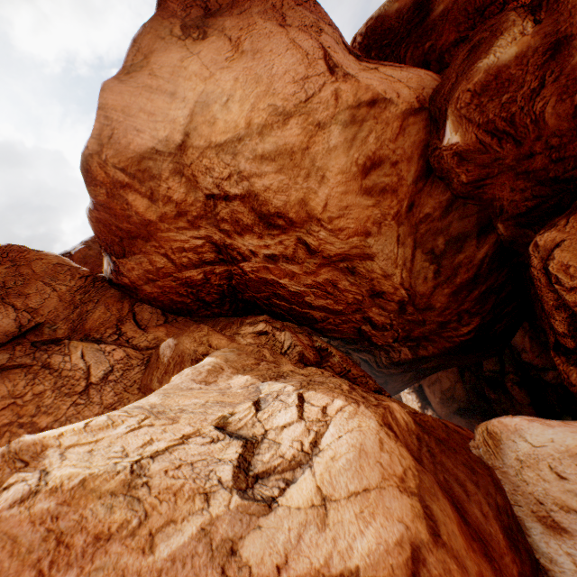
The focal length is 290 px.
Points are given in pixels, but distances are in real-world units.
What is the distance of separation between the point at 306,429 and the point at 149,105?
13456 mm

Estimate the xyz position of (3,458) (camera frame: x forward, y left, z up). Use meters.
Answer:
(4.45, 4.40, -2.62)

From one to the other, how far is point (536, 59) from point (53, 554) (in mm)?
16120

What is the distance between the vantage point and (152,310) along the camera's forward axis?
63.6 feet

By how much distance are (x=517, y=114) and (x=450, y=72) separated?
3.51 metres

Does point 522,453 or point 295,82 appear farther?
point 295,82

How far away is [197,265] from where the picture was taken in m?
16.5

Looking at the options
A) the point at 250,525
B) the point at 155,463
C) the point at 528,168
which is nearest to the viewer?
the point at 250,525

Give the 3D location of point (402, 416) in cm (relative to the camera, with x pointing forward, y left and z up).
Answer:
(649, -256, -289)

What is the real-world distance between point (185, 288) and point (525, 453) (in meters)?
16.9

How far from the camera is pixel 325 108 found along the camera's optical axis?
38.8 ft

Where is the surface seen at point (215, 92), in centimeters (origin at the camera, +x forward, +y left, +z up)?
(1146, 292, 779)

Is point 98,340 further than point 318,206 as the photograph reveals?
Yes

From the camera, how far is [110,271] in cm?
1938

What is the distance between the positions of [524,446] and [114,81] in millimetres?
18024

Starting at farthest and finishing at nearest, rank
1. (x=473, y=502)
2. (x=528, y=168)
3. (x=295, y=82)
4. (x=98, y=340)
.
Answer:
(x=98, y=340)
(x=295, y=82)
(x=528, y=168)
(x=473, y=502)

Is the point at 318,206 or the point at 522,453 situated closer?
the point at 522,453

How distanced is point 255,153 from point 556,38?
10020 mm

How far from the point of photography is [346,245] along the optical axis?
42.5 feet

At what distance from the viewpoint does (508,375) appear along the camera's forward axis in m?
22.3

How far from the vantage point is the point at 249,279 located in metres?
16.2

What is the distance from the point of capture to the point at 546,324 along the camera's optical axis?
39.7 ft

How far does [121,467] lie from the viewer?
473cm
